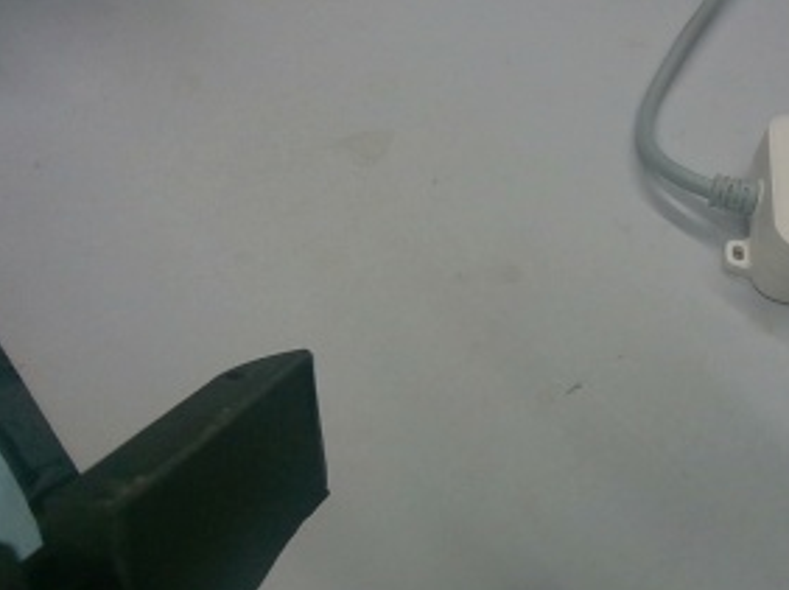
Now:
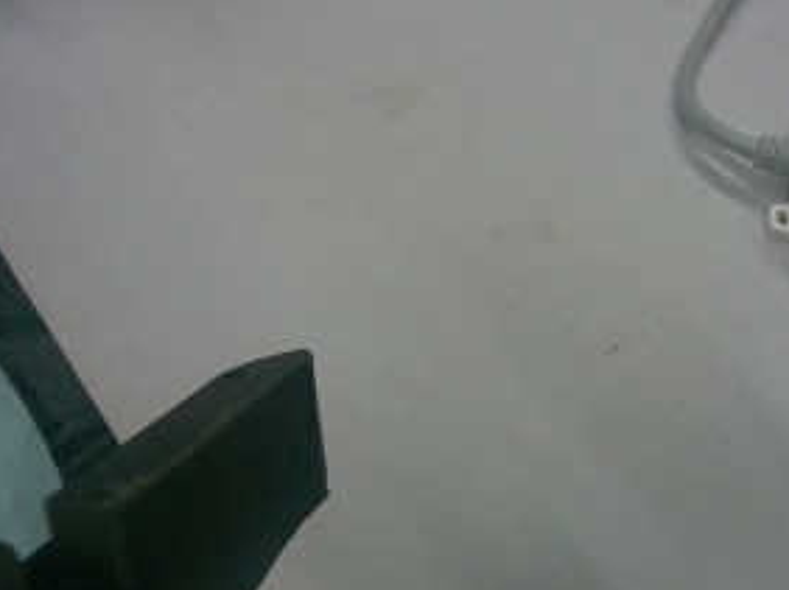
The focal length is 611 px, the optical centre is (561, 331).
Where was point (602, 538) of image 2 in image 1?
[562, 573]
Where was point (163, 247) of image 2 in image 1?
[137, 298]
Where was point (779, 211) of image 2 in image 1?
[734, 247]
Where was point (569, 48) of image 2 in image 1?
[533, 92]
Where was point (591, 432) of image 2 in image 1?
[552, 468]
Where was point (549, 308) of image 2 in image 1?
[512, 348]
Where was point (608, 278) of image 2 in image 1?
[569, 316]
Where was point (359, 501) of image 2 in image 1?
[325, 544]
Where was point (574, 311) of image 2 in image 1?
[536, 350]
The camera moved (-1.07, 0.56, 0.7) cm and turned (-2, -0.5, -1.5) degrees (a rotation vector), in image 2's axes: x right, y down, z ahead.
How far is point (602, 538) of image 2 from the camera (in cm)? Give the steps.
In image 1: (562, 573)
Lens distortion: small
Without the rotation = (562, 573) rotated by (2, 0.5, 1.5) degrees = (561, 549)
Disparity in x = 561 - 602 = -41 px
Pixels from centre = 561 - 561 = 0 px
Depth = (focal length * move right - pixels from centre * move ahead) / disparity = (611 * (-1.07) - 0 * 0.7) / (-41) = (-653.77 - 0) / (-41) = -653.77 / (-41) = 15.9 cm
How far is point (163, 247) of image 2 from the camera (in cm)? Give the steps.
In image 1: (137, 298)
Lens distortion: small
Without the rotation = (137, 298) rotated by (2, 0.5, 1.5) degrees = (145, 266)
Disparity in y = 266 - 247 = 19 px
Pixels from centre = 266 - 331 = -65 px
Depth = (focal length * move down - pixels from centre * move ahead) / disparity = (611 * 0.56 - (-65) * 0.7) / 19 = (342.16 - (-45.5)) / 19 = 387.66 / 19 = 20.4 cm
